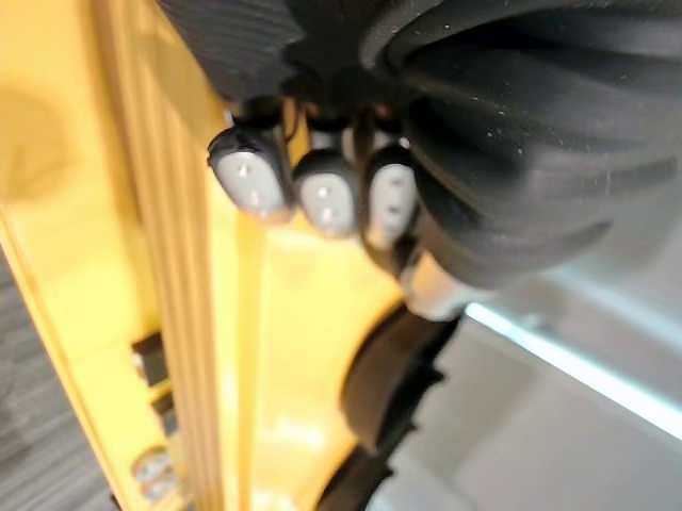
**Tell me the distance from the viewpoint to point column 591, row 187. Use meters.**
It's about 0.058 m away.

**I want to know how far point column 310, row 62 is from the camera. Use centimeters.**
Close to 8.2 cm.

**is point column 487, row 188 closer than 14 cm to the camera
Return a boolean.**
True

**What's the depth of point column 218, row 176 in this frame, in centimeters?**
I'd estimate 8.3 cm.

